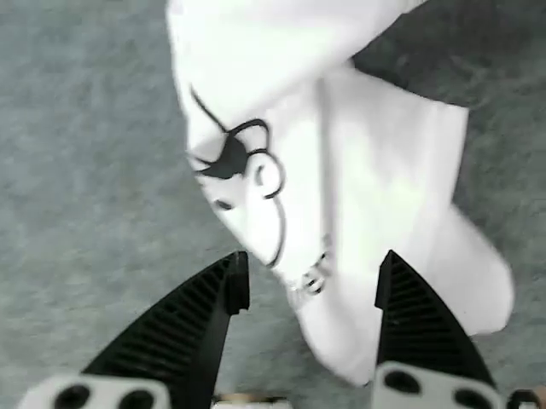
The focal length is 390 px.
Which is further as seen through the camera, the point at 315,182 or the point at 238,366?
the point at 238,366

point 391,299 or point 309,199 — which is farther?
point 309,199

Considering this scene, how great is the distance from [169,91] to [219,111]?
0.115ft

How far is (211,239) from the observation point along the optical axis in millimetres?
243

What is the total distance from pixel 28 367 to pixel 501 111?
345 mm

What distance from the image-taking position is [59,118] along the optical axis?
0.225 m

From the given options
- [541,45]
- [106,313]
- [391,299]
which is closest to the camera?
[391,299]

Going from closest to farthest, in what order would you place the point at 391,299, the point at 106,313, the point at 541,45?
the point at 391,299 → the point at 541,45 → the point at 106,313

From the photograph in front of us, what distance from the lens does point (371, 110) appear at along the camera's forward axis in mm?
212

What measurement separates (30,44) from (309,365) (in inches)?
10.22

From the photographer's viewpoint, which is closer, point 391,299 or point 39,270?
point 391,299

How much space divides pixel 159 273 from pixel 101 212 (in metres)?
0.052

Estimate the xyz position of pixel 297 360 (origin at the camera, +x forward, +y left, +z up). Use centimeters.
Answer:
(26.4, -2.3, -10.9)

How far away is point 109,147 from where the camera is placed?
22.9cm

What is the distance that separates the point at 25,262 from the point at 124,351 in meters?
0.204

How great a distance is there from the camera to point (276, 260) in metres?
0.234

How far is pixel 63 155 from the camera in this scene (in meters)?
0.231

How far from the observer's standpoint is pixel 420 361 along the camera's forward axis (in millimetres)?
81

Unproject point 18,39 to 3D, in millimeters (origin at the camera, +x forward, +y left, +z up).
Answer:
(214, 135, 89)

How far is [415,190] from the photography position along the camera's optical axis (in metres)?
0.215

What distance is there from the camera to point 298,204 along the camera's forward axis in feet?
0.732

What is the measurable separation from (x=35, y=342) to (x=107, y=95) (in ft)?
0.574

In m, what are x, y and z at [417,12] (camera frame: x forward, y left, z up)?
(0.208, -0.083, 0.101)
